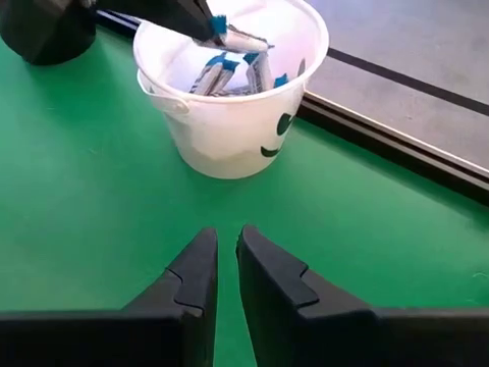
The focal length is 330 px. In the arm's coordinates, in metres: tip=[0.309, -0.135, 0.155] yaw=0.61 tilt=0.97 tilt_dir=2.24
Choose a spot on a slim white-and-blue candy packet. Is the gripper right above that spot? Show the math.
Slim white-and-blue candy packet: pixel (243, 41)
Going straight down, the gripper lands at: (233, 335)
Gap right in the image ≈ 0.020 m
Gap up in the image ≈ 0.175 m
Image right, in the arm's axes = (cos(yaw), sin(yaw)) = (cos(0.61), sin(0.61)) = (0.820, 0.573)
Image up, in the arm's axes = (-sin(yaw), cos(yaw)) = (-0.573, 0.820)
Move = gap right * image right + gap up * image up = 0.020 * (0.820, 0.573) + 0.175 * (-0.573, 0.820) = (-0.084, 0.155) m
Target = tip + move = (0.309, -0.135) + (-0.084, 0.155) = (0.225, 0.020) m
Distance to move = sqrt((-0.084)^2 + 0.155^2) = 0.176 m
Lined up (within 0.02 m)? 0.176 >= 0.02, so no
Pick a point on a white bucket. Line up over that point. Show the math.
White bucket: pixel (223, 112)
Going straight down, the gripper lands at: (233, 335)
Gap right in the image ≈ 0.002 m
Gap up in the image ≈ 0.118 m
Image right, in the arm's axes = (cos(yaw), sin(yaw)) = (cos(0.61), sin(0.61)) = (0.820, 0.573)
Image up, in the arm's axes = (-sin(yaw), cos(yaw)) = (-0.573, 0.820)
Move = gap right * image right + gap up * image up = 0.002 * (0.820, 0.573) + 0.118 * (-0.573, 0.820) = (-0.066, 0.098) m
Target = tip + move = (0.309, -0.135) + (-0.066, 0.098) = (0.243, -0.037) m
Distance to move = sqrt((-0.066)^2 + 0.098^2) = 0.118 m
Lined up before moving (within 0.02 m)? 0.118 >= 0.02, so no
